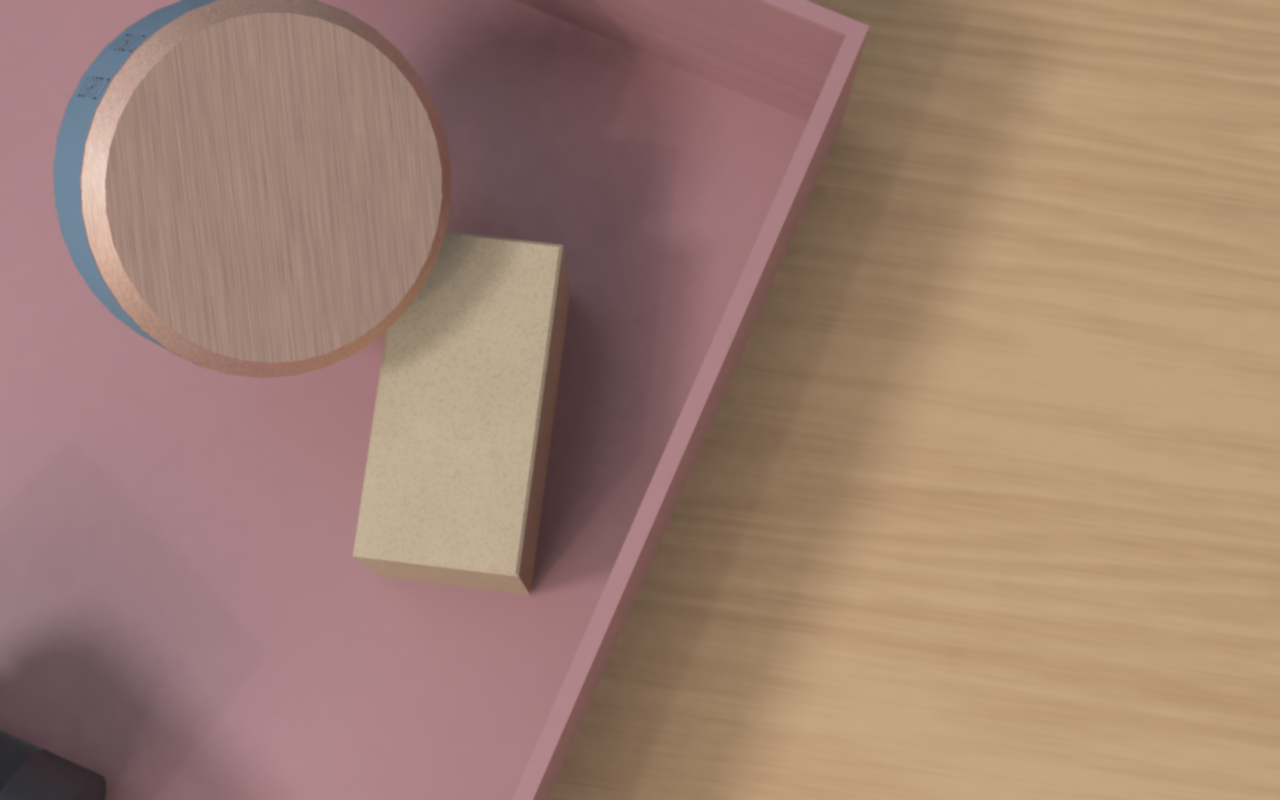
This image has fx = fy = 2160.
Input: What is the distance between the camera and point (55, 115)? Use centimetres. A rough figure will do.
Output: 58
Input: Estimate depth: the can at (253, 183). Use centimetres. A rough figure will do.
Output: 47
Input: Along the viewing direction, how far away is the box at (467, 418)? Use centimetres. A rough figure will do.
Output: 51
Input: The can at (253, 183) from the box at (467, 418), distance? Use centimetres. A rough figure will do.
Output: 8
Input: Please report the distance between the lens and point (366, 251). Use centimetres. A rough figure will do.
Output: 49
